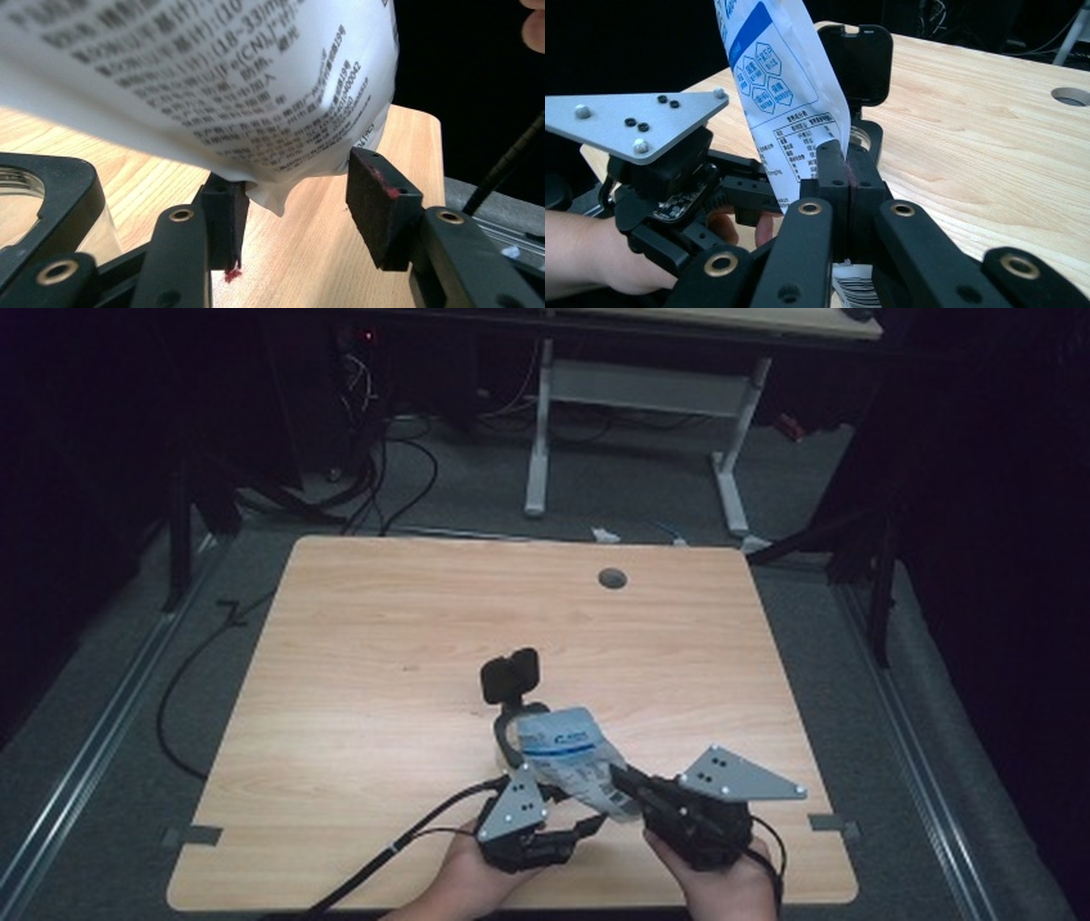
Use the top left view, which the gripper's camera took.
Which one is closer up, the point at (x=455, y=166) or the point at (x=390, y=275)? point at (x=390, y=275)
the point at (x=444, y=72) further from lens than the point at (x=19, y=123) yes
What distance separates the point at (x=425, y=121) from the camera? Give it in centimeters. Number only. 35.9
